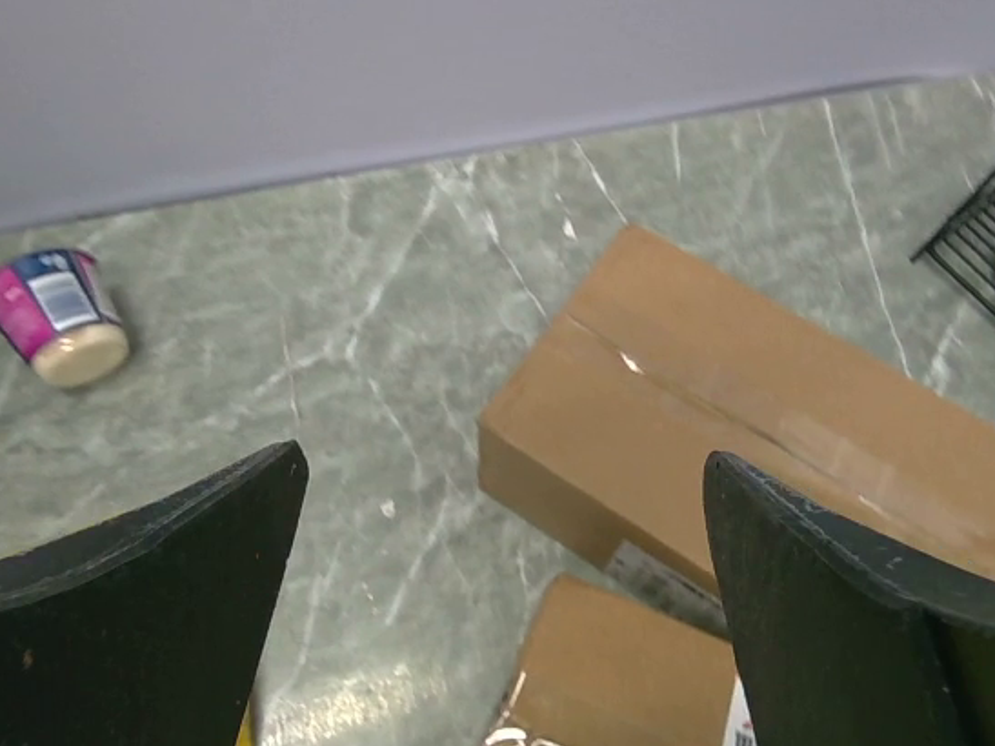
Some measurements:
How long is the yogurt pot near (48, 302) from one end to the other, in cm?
8.4 centimeters
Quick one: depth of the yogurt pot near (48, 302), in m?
0.421 meters
